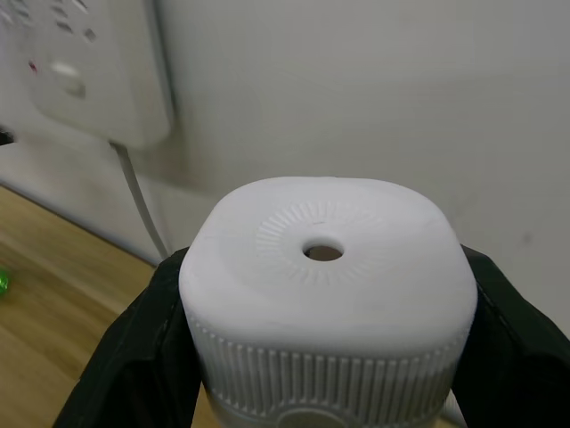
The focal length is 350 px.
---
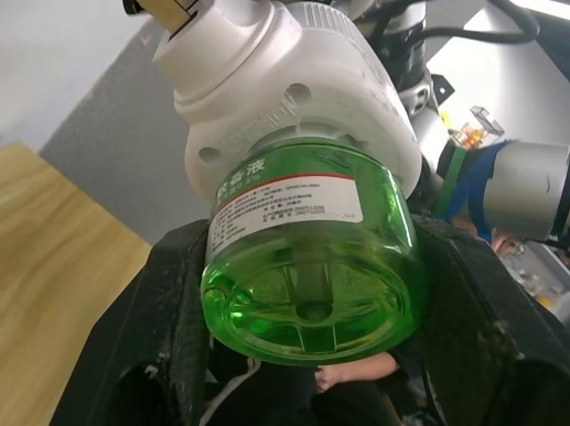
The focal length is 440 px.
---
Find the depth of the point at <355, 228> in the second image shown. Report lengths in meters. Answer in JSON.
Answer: {"answer_m": 0.071}
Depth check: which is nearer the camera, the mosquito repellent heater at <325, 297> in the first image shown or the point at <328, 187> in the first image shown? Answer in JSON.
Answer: {"answer": "mosquito repellent heater at <325, 297> in the first image shown"}
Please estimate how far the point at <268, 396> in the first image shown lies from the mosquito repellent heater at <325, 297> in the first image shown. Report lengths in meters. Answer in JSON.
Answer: {"answer_m": 0.021}
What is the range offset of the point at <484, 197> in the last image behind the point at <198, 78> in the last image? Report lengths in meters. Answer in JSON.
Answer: {"answer_m": 0.175}
